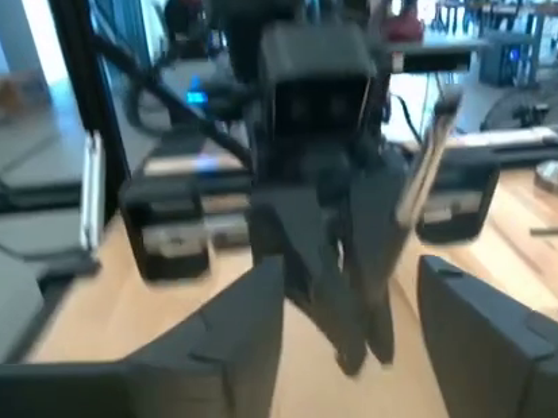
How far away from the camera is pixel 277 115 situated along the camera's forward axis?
0.196 metres

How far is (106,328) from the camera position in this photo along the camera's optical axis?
1.343ft

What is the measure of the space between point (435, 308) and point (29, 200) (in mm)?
682

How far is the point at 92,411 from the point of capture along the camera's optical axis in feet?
0.120

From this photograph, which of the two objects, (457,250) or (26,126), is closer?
(457,250)

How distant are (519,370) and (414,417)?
0.879ft

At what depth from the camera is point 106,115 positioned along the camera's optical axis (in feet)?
1.926

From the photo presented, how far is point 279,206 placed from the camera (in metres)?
0.179

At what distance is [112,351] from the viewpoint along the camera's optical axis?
0.384 meters

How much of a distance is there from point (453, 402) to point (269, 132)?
0.153 meters

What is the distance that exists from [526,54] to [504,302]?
4.612 metres

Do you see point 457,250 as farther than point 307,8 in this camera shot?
Yes

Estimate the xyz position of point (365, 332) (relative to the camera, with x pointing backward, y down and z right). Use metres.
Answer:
(-0.151, 0.043, 0.030)

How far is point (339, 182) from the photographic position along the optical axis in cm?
19.7

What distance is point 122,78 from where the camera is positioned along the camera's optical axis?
58.5 cm

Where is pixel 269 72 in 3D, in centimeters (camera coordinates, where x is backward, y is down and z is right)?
(-18.2, -5.7, -0.4)

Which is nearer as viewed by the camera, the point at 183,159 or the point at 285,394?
the point at 285,394
